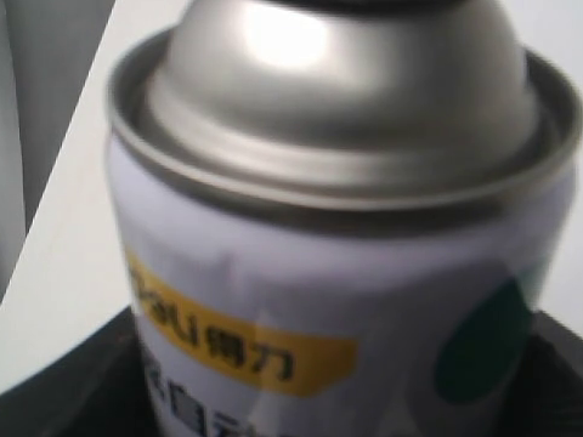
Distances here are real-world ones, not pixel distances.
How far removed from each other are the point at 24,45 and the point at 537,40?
592mm

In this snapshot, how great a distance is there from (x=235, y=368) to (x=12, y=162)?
2.306 feet

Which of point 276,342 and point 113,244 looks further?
point 113,244

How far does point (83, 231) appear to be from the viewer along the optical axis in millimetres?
451

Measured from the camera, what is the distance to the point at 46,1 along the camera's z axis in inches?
26.06

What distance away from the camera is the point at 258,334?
0.205 feet

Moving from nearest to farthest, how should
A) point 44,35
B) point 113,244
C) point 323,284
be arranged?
point 323,284 < point 113,244 < point 44,35

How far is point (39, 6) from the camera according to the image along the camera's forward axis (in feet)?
2.161

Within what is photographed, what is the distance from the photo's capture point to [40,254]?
490mm

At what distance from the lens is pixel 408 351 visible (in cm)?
6.3

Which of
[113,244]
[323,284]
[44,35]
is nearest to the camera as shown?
[323,284]

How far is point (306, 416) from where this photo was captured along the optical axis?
73mm

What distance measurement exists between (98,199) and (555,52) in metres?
0.327

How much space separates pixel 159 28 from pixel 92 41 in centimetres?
33.2

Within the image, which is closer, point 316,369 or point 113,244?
point 316,369

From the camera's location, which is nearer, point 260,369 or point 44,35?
point 260,369

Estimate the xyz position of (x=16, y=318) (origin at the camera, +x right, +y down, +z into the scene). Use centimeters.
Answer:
(-22.4, 8.1, 50.7)

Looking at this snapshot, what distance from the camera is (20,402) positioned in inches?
3.16

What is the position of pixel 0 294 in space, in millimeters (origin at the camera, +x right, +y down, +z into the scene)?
(-346, 90, 741)

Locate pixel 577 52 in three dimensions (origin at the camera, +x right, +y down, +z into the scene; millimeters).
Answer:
(106, -61, 216)

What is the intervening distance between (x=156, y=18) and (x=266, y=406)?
0.397 m

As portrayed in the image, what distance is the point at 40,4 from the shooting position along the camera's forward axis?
2.162 feet

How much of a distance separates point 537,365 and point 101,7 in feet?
2.358
